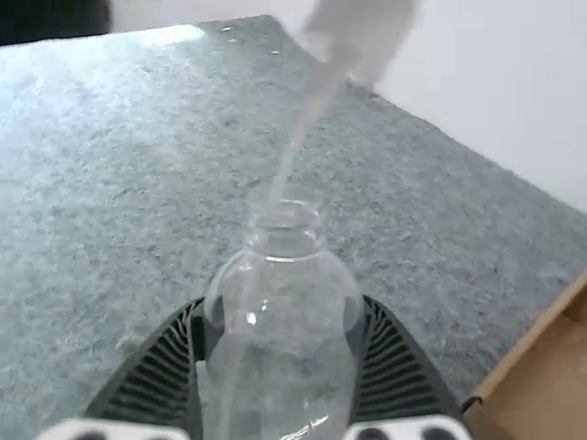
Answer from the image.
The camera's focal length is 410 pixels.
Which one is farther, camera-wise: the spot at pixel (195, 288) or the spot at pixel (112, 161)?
the spot at pixel (112, 161)
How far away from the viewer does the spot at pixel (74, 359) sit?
approx. 239 millimetres
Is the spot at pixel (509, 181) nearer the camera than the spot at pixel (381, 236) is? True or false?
false
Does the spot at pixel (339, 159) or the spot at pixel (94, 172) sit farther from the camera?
the spot at pixel (339, 159)
